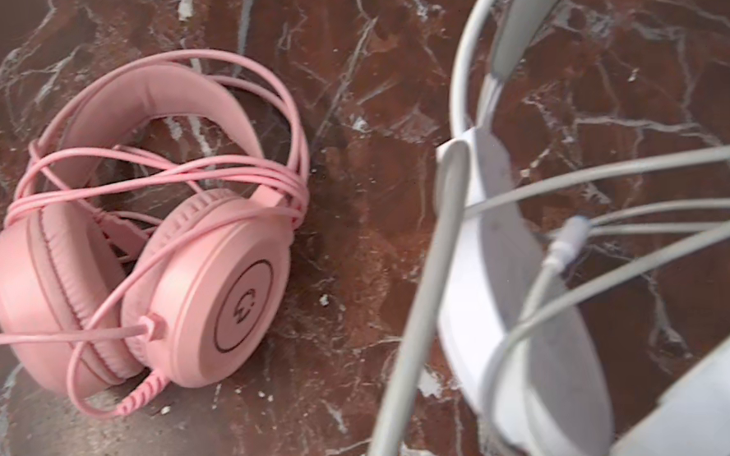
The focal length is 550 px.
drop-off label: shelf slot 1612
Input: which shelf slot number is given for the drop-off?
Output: the drop-off is shelf slot 1612.
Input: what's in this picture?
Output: a pink headset with its cable wrapped around it sits next to a white headset with pale cables on a reddish-brown marbled surface.
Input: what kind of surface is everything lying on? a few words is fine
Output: reddish-brown marbled surface with white veins
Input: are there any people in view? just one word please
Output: no
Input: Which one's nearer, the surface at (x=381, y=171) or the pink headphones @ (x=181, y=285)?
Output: pink headphones @ (x=181, y=285)
